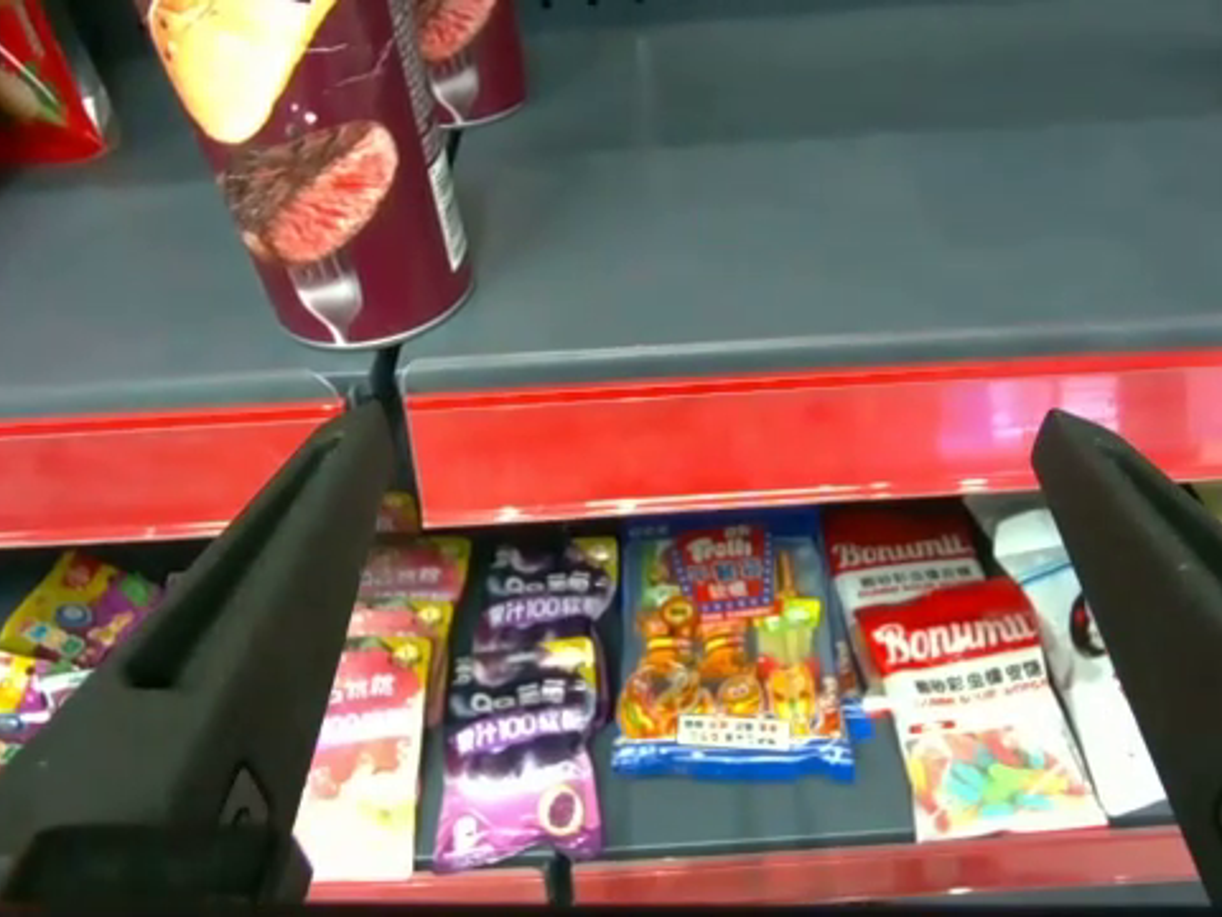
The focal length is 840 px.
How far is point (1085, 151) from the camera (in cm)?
32.9
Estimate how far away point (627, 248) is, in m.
0.29
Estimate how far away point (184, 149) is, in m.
0.36
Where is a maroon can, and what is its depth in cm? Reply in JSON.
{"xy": [296, 72], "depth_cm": 20.7}
